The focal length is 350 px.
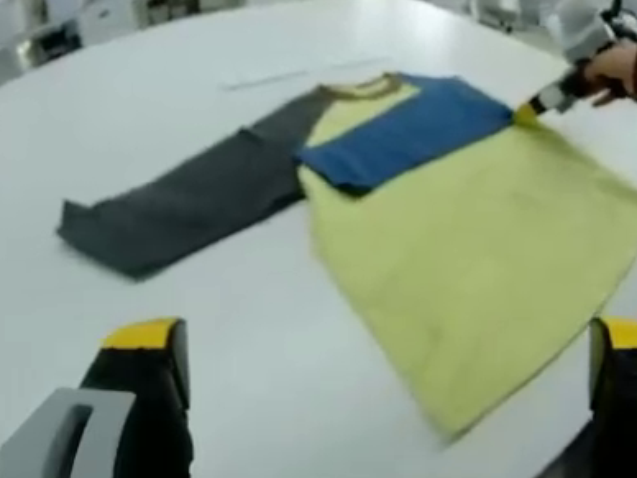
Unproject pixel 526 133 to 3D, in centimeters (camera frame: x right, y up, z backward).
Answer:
(26.6, 13.0, -37.8)

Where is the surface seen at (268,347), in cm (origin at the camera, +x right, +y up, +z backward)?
(-3.5, -7.3, -22.5)

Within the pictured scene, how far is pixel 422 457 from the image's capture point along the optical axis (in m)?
0.17

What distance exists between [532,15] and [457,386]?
12.666ft

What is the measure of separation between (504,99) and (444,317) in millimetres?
397

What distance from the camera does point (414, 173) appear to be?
1.095ft

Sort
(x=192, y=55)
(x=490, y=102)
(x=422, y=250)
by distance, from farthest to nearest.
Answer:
(x=192, y=55) → (x=490, y=102) → (x=422, y=250)

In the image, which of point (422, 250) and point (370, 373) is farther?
point (422, 250)

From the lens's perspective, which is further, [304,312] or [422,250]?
[422,250]

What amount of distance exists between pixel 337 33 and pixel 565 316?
69.0cm

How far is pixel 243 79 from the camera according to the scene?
50.3 cm

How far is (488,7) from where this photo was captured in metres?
2.68

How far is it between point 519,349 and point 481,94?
394 millimetres

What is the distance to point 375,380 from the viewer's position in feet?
0.67

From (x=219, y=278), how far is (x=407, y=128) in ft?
0.88

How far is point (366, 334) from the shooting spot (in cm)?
22.8

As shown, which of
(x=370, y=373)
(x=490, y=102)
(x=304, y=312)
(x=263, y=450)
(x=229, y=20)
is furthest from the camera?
(x=229, y=20)

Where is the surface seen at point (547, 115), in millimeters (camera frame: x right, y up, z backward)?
(337, 175, -413)

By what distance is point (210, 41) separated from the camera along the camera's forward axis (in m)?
0.66

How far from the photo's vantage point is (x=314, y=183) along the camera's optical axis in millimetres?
327

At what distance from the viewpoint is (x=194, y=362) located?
0.713 ft

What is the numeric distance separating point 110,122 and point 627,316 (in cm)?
66.2

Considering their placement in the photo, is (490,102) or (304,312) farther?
(490,102)
